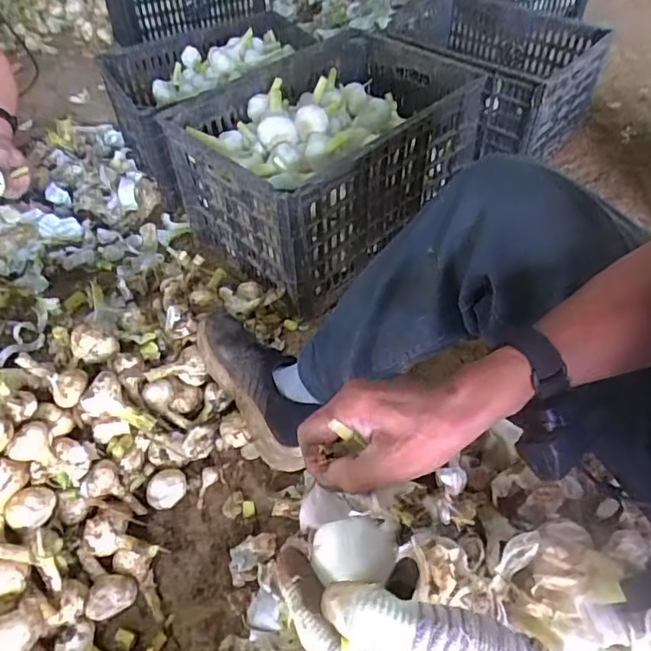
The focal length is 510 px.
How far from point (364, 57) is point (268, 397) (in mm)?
754

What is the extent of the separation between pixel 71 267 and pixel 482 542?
2.793ft

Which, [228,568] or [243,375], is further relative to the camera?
[243,375]

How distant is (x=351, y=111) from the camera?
98.0 centimetres

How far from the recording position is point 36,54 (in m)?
1.540

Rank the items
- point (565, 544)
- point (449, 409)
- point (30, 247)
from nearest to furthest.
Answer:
point (449, 409) < point (565, 544) < point (30, 247)

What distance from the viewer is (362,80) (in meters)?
1.037

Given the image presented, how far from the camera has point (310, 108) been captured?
32.52 inches

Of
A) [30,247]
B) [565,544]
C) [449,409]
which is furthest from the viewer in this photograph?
[30,247]

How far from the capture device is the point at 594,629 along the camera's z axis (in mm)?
518

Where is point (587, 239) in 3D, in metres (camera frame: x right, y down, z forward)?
(0.218, -0.072, 0.428)

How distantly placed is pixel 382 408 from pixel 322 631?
5.33 inches

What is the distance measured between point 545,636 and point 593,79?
3.634ft

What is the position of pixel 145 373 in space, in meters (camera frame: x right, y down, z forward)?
(-0.250, 0.067, 0.715)

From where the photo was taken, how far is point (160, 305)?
82.7 cm

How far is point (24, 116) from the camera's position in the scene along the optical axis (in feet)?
4.179

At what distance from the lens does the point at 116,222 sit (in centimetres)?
107.0

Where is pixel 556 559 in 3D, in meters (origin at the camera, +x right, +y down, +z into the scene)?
(0.246, 0.250, 0.550)

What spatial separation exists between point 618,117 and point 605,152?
16.8cm

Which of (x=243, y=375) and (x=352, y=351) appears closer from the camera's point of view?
(x=352, y=351)

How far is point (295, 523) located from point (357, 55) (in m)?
0.900

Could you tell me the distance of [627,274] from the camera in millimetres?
388

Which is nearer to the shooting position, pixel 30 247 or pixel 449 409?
pixel 449 409
